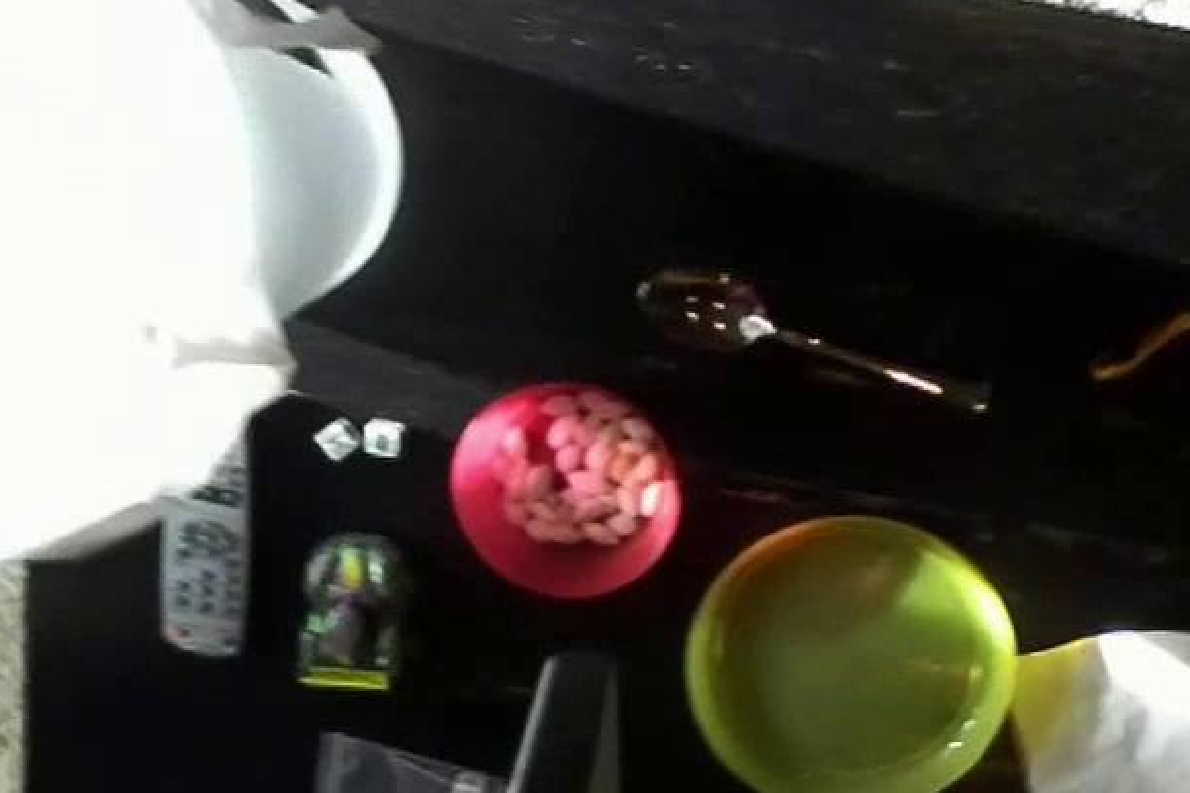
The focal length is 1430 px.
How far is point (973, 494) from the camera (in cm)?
79.6
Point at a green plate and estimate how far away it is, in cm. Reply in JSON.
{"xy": [852, 625], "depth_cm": 81.1}
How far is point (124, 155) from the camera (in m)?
0.450
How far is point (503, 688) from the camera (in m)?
0.851
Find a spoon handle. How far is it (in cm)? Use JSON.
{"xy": [965, 390], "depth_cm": 77.8}
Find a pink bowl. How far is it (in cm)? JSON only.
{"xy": [574, 572], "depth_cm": 79.0}
